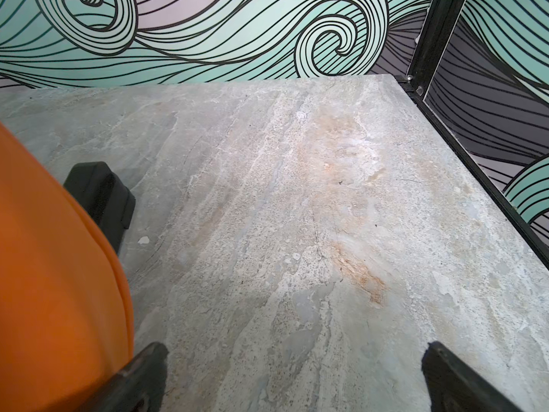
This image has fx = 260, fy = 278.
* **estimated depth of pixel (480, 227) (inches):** 9
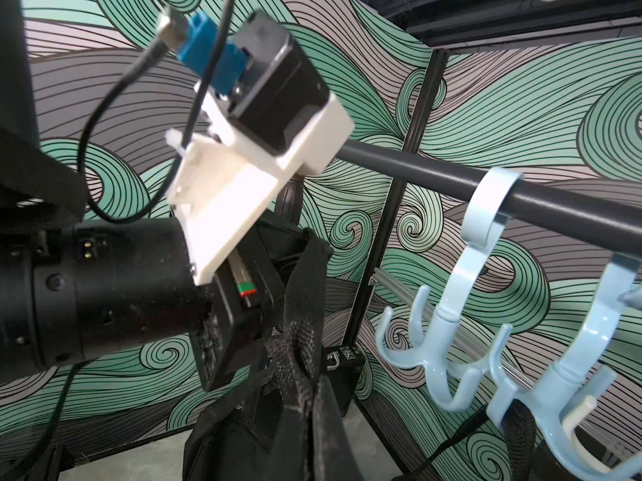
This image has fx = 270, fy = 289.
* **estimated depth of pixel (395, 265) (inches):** 31
